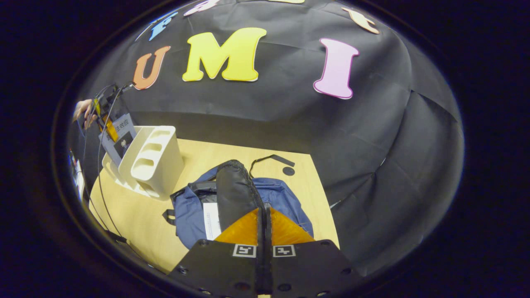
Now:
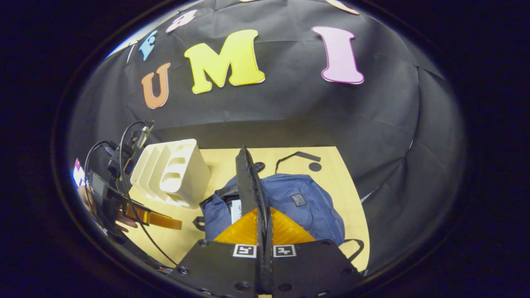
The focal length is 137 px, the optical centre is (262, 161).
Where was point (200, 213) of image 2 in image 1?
[170, 206]
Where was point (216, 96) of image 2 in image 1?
[205, 87]
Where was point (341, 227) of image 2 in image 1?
[312, 231]
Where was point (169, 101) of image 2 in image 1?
[156, 84]
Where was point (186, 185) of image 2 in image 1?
[158, 174]
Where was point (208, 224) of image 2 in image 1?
[179, 219]
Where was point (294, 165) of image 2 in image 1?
[268, 167]
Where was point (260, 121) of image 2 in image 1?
[242, 120]
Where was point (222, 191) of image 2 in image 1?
[195, 185]
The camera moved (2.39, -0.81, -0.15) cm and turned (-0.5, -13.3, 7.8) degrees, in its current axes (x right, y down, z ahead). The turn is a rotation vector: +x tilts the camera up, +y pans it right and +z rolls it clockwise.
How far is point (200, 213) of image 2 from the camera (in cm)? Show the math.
Match in image 1: (170, 206)
Lens distortion: too large to triangulate
Depth by eye ≈ 44.0 cm
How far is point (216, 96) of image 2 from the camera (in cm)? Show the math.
Match in image 1: (205, 87)
Lens distortion: too large to triangulate
Depth by eye ≈ 52.4 cm
